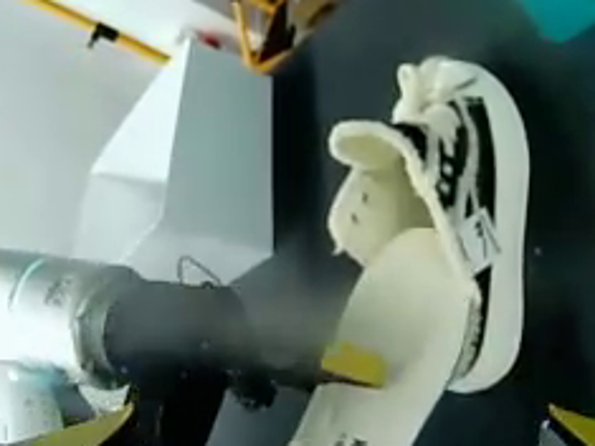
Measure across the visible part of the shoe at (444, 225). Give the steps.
Physical size ≈ 13.9 cm
Edge pixels: (330, 225), (525, 225)
Size in pixels = 525 - 330 = 195 px
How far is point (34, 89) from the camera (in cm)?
172.7
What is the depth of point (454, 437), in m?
0.362
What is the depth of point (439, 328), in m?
0.317
